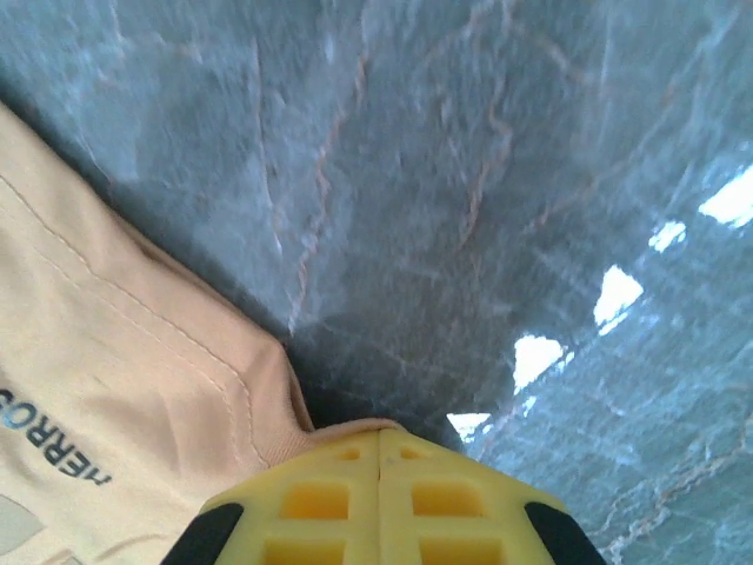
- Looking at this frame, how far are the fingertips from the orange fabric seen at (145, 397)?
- roughly 5.6 centimetres
